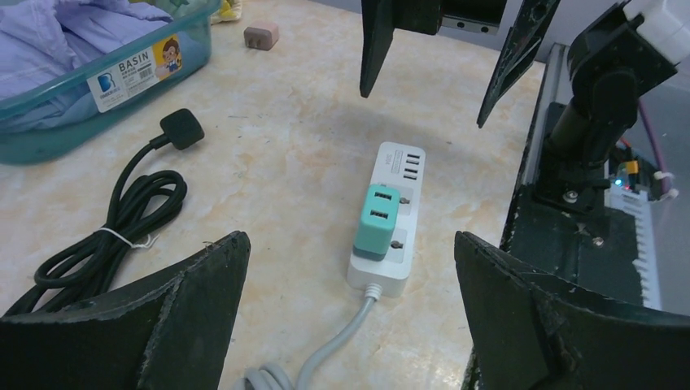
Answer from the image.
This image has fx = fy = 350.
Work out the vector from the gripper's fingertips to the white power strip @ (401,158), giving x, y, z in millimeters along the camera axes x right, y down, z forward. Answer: [51, -56, 208]
